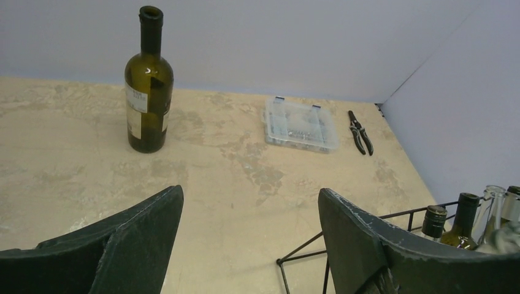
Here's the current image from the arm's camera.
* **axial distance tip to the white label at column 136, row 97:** 262 mm
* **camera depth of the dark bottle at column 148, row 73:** 403 mm
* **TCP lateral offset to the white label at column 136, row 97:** Left: 197 mm
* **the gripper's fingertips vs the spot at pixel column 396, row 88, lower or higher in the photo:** Lower
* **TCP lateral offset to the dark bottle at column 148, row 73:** Left: 169 mm
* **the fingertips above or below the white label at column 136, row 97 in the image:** Below
